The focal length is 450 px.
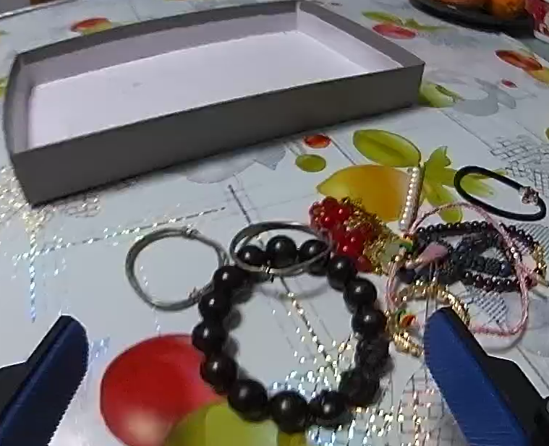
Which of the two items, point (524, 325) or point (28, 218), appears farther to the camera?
point (28, 218)

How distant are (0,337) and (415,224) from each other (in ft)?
0.70

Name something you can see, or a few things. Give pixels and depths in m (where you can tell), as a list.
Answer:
- black hair tie [503,194]
- empty grey tray [213,88]: 0.342 m
- black bead bracelet [293,335]

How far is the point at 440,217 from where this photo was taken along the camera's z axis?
0.24 m

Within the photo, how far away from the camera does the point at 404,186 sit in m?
0.26

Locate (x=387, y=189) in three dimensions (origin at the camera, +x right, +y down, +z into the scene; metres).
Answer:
(0.066, -0.019, 0.255)

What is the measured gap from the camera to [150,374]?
0.16 m

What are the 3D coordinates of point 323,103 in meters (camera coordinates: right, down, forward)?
(0.033, -0.079, 0.287)

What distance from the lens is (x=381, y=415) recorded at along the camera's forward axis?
6.01 inches

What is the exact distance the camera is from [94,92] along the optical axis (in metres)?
0.34

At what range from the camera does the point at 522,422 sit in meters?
0.07

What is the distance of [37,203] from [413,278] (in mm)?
210

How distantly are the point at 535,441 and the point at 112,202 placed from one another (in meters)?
0.23

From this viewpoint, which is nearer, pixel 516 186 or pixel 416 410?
pixel 416 410

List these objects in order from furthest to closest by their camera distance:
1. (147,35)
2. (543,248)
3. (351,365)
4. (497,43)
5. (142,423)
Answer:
(497,43)
(147,35)
(543,248)
(351,365)
(142,423)

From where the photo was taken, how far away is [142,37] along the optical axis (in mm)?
381

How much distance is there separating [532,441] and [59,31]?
1.962ft

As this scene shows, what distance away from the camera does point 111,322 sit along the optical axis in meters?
0.18
